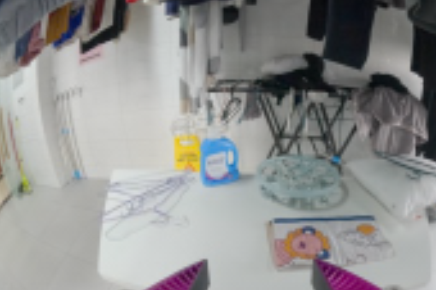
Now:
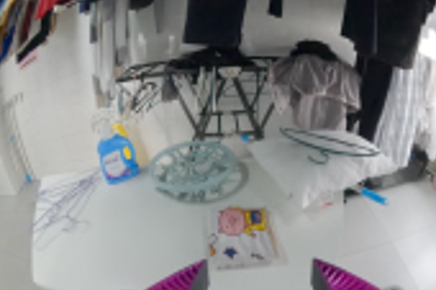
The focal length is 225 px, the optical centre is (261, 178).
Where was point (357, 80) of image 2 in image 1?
[425, 113]
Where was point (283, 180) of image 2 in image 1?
[386, 194]
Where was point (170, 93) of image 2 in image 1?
[254, 111]
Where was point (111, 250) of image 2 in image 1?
[221, 246]
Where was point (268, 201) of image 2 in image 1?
[372, 212]
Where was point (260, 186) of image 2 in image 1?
[360, 200]
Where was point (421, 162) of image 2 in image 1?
out of view
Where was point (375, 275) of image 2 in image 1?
out of view
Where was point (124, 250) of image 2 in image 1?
[238, 247]
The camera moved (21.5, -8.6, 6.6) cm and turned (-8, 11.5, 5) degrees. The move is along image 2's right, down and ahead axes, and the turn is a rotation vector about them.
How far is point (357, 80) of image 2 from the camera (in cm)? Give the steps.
Match in image 1: (425, 113)
Lens distortion: too large to triangulate
Depth by eye ≈ 127.5 cm
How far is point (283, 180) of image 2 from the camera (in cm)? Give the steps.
Match in image 1: (386, 194)
Lens distortion: too large to triangulate
Depth by eye ≈ 69.1 cm
